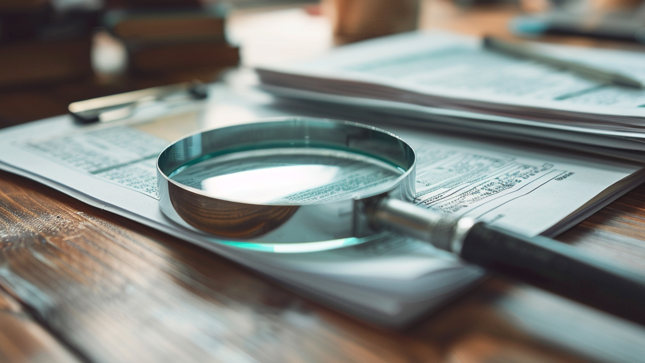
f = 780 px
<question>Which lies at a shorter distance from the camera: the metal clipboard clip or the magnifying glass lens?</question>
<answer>magnifying glass lens</answer>
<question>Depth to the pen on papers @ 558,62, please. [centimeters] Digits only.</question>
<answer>44.8</answer>
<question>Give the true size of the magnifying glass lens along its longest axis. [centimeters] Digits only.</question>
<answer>9.4</answer>
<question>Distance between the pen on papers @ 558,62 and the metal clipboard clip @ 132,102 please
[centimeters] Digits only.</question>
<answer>24.3</answer>
